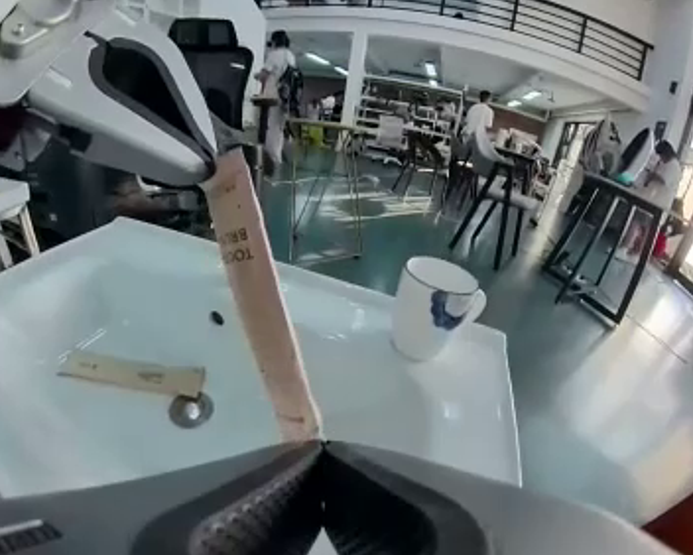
Is point x=229, y=494 set back farther from the camera than point x=231, y=219?
Answer: no
Tell me which of point x=361, y=233 and point x=524, y=65 is more distant from the lens.
Answer: Ranking point x=361, y=233 and point x=524, y=65 by depth, the farther comes out as point x=524, y=65.
What's the depth of point x=526, y=453 in this frame?
Answer: The distance between the lens and point x=526, y=453 is 767 mm.
